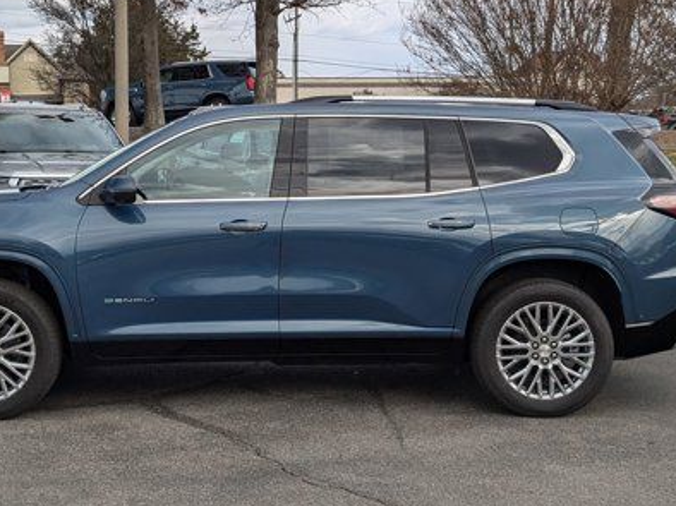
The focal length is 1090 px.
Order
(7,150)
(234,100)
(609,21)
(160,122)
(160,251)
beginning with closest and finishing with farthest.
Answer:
(160,251) → (7,150) → (609,21) → (160,122) → (234,100)

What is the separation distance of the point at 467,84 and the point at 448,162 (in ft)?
35.1

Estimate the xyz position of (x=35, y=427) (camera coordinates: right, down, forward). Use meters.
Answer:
(-1.67, 0.97, 5.95)

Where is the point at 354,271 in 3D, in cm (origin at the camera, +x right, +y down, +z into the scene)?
(9, 11, 613)

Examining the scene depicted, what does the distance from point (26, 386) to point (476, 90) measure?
1174 cm

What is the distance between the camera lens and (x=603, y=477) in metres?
5.25

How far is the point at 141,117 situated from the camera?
102 feet

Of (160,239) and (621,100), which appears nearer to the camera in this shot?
(160,239)

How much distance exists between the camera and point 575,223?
20.5 feet

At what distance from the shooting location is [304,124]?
6.35 meters

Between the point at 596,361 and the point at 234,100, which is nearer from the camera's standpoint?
the point at 596,361

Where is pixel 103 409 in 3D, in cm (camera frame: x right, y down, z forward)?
(-138, 92, 638)

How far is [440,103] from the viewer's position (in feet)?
21.4

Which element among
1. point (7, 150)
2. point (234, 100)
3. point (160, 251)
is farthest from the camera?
point (234, 100)

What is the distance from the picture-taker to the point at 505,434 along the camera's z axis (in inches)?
235

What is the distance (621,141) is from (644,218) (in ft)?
1.77

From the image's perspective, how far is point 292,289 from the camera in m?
6.09

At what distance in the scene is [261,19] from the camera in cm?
2176

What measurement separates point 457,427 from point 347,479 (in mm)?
1133

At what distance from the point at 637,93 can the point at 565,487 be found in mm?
11243

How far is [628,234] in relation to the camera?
6258 mm

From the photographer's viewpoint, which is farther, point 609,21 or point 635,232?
point 609,21

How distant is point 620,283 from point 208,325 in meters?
2.36
